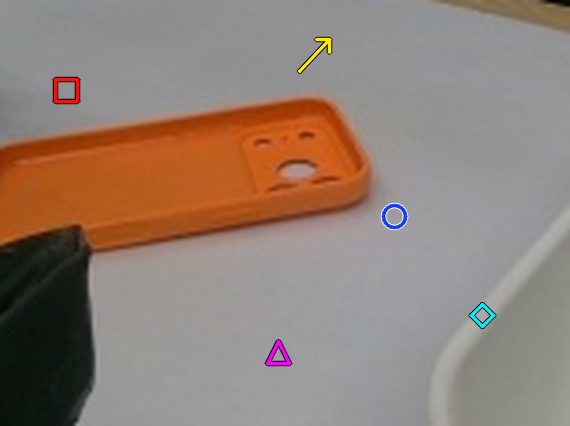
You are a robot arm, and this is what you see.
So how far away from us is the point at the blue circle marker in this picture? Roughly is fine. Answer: about 29 centimetres
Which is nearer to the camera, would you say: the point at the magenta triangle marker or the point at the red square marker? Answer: the point at the magenta triangle marker
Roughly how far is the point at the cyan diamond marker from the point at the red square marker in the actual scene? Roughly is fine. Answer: about 33 centimetres
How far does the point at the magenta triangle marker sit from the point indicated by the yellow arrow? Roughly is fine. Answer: about 25 centimetres
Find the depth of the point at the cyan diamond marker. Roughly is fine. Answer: about 10 centimetres
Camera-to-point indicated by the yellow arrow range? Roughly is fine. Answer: about 44 centimetres
